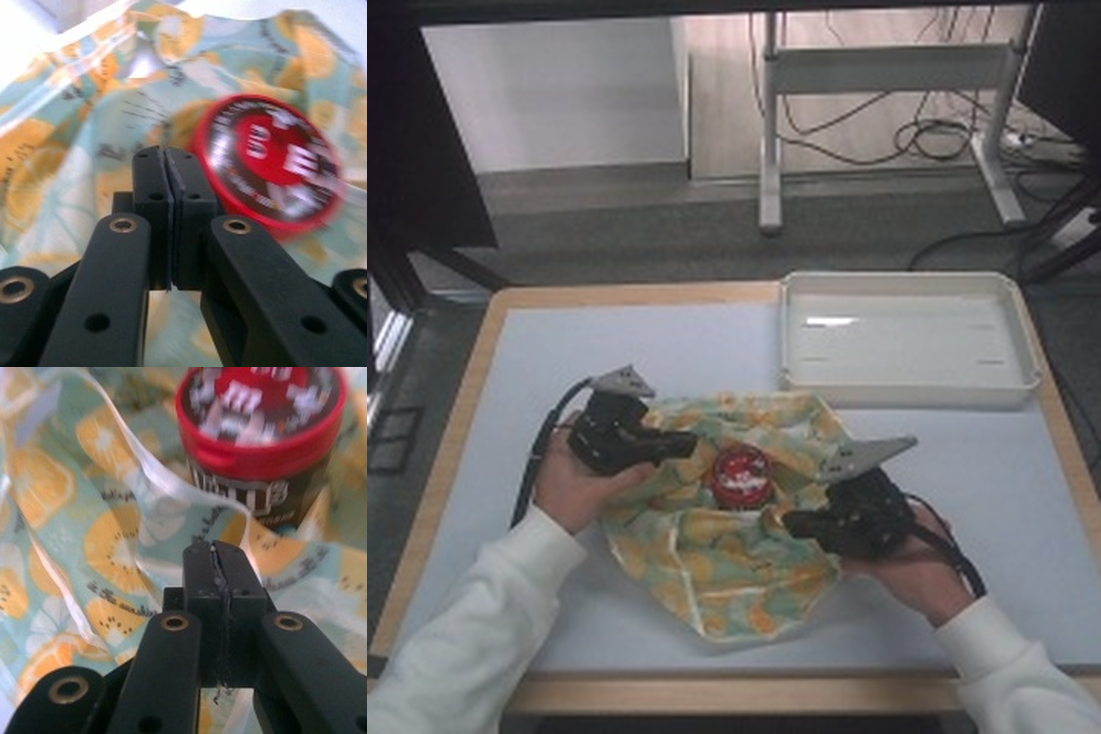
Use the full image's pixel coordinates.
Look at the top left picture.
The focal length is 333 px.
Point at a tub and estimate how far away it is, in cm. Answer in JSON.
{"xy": [271, 161], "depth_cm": 13.1}
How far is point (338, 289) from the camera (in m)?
0.060
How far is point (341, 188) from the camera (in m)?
0.136
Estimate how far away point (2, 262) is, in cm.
14.2
